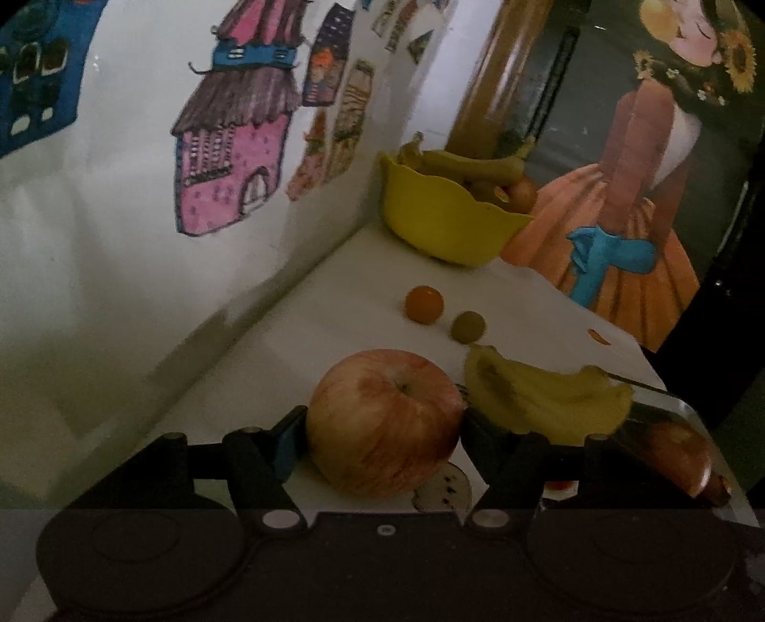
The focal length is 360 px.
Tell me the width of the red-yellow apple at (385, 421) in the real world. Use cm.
5.7 cm

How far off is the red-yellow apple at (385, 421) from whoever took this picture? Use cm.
11.7 cm

